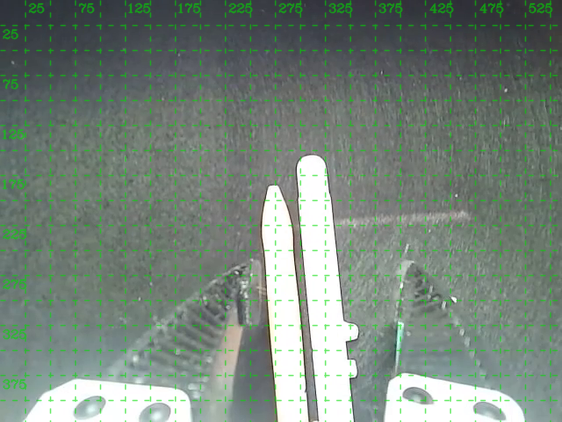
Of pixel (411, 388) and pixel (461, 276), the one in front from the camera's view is pixel (411, 388).
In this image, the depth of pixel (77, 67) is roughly 150 mm.
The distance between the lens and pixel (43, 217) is 144 mm.
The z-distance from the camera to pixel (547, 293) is 153 mm.
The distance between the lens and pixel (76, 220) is 144 mm.
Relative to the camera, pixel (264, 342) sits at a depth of 138 mm.
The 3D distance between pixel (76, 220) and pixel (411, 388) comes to 123 mm.
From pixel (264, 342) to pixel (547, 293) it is 110 mm.
